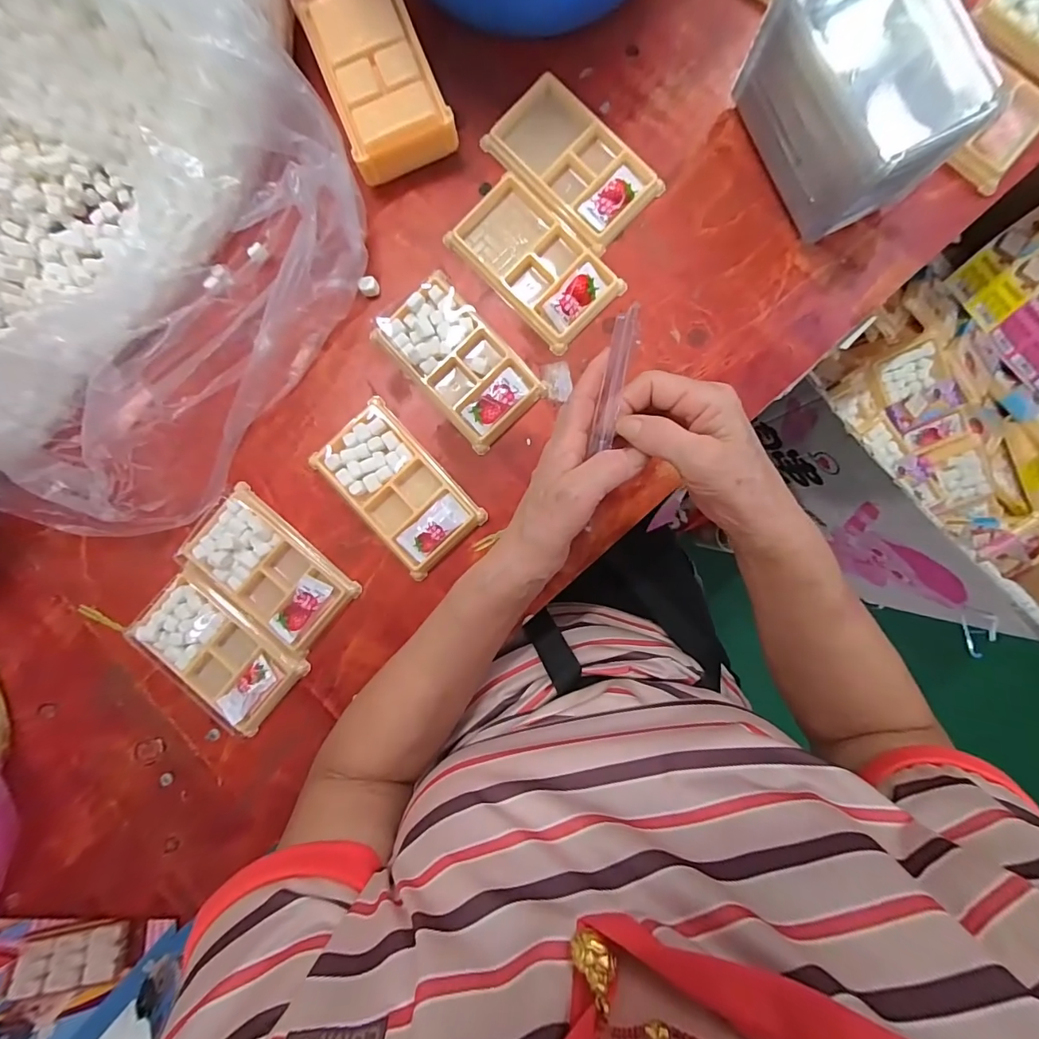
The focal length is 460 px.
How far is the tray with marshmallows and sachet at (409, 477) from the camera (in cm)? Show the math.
Opposite edges: (342, 429), (452, 548)
Actual span ≈ 13.6 cm
Apparent span = √((452 − 342)² + (548 − 429)²) = 162 px
Depth = focal length × actual span / apparent span = 460 × 13.6 / 162 = 38.6 cm
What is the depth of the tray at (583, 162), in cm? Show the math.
Opposite edges: (512, 106), (632, 220)
Actual span ≈ 13.7 cm
Apparent span = √((632 − 512)² + (220 − 106)²) = 166 px
Depth = focal length × actual span / apparent span = 460 × 13.7 / 166 = 38.0 cm
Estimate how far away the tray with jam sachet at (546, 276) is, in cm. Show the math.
Opposite edges: (476, 204), (593, 320)
Actual span ≈ 13.6 cm
Apparent span = √((593 − 476)² + (320 − 204)²) = 165 px
Depth = focal length × actual span / apparent span = 460 × 13.6 / 165 = 37.9 cm
